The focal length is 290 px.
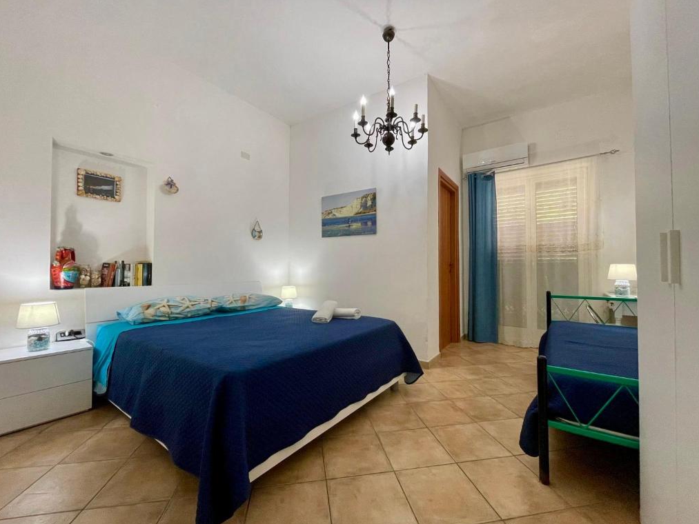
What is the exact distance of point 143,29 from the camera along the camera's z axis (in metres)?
2.57

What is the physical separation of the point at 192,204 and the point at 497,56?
11.5ft

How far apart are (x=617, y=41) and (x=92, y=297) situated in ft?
16.9

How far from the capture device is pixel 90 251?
260cm

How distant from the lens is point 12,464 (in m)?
1.57

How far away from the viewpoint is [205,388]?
4.20 ft

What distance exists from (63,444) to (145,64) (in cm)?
325

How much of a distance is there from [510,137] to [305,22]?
2.96m

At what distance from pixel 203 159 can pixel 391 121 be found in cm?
227

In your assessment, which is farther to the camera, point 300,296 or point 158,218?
point 300,296

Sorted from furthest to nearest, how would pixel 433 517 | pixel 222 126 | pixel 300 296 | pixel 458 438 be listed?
pixel 300 296
pixel 222 126
pixel 458 438
pixel 433 517

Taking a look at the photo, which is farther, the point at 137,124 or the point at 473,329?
the point at 473,329

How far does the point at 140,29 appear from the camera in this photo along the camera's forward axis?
8.39 feet

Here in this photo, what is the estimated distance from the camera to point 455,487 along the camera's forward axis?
1.40 m

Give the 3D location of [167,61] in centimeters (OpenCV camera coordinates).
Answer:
(-187, -207, 298)

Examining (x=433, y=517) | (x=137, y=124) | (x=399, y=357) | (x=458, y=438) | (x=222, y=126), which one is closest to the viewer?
(x=433, y=517)

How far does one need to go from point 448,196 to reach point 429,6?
85.4 inches

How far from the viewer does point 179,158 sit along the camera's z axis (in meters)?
3.11

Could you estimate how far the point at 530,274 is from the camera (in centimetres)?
381

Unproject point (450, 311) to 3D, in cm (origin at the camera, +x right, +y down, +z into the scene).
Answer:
(140, 68, 396)

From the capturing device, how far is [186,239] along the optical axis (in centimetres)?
316

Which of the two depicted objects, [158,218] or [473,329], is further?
[473,329]

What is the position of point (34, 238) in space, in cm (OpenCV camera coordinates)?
(-242, -18, 222)
